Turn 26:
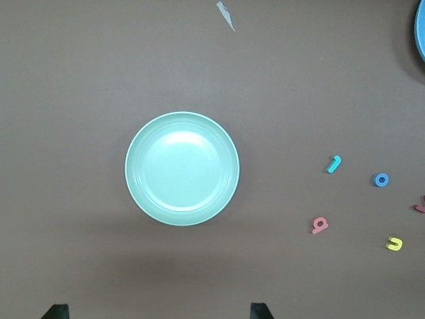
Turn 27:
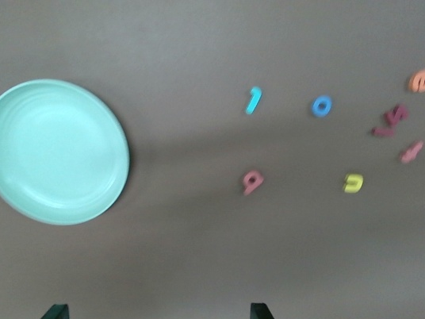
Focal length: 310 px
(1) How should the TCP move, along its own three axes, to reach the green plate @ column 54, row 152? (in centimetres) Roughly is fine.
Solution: left by 17cm; up by 10cm; forward by 28cm
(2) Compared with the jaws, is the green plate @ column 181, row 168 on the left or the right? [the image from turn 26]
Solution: right
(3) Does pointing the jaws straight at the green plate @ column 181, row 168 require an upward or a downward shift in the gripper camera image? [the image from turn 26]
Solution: up
